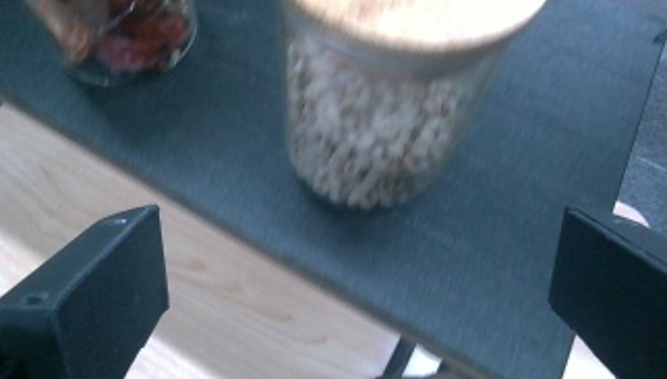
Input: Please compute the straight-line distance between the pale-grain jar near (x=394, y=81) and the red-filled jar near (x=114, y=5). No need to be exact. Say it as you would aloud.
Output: eleven centimetres
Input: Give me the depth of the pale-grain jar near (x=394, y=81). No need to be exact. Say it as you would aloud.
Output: twelve centimetres
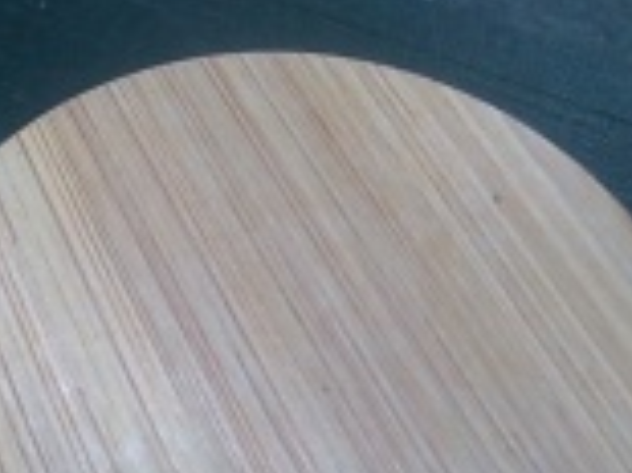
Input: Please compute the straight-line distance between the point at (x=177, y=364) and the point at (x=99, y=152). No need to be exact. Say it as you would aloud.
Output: two centimetres
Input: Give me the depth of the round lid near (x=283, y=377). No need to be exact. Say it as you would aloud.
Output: seven centimetres
